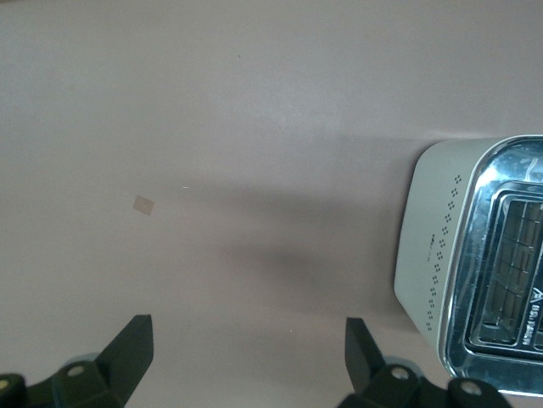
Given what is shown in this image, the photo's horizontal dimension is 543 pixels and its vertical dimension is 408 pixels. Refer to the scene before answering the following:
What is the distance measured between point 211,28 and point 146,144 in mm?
189

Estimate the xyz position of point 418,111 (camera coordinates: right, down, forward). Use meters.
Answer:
(0.201, -0.130, 0.453)

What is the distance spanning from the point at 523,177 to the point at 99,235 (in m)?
0.548

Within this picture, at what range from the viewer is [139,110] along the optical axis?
0.479 meters

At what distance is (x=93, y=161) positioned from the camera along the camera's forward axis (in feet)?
1.627

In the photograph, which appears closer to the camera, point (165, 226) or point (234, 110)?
point (234, 110)

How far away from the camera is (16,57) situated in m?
0.480

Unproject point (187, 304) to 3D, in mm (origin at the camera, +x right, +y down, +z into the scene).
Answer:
(-137, 159, 524)

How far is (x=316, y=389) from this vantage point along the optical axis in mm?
534

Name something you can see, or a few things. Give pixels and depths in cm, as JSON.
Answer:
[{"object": "toaster", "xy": [458, 254], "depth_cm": 30.6}]

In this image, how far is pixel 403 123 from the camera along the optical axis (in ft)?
1.499

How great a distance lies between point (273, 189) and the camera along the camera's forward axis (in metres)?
0.485

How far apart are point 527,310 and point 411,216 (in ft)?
0.542

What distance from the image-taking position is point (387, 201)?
476mm

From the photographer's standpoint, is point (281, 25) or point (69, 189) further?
point (69, 189)

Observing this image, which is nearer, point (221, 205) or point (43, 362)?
point (221, 205)

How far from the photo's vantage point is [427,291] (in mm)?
360

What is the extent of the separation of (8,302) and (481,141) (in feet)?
2.384
